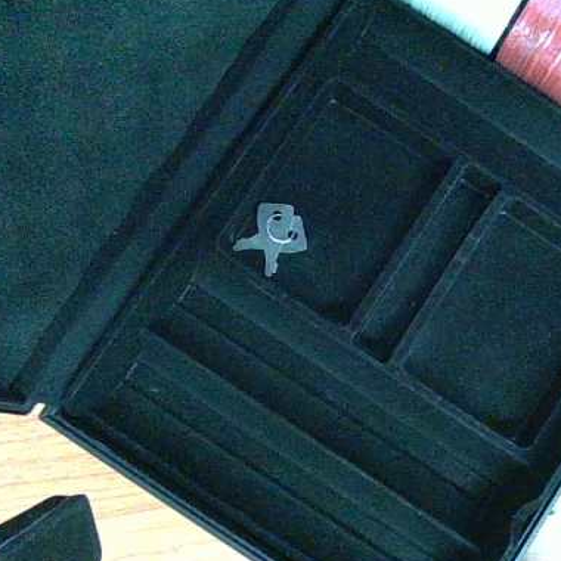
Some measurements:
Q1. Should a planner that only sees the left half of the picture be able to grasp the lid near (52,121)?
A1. Yes.

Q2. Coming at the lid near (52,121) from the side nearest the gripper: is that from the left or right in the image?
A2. Right.

